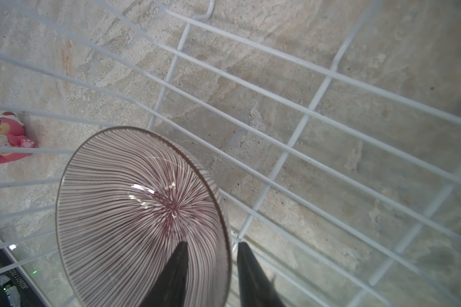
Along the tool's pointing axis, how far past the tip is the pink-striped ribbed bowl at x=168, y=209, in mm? Around 47 millimeters forward.
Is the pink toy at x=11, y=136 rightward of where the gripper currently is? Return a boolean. false
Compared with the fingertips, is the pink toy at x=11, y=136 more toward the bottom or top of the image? The pink toy at x=11, y=136 is nearer the top of the image than the fingertips.
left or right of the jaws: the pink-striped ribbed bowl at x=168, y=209 The answer is left.
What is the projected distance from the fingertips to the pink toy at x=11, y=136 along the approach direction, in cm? Around 15.0 centimeters forward.
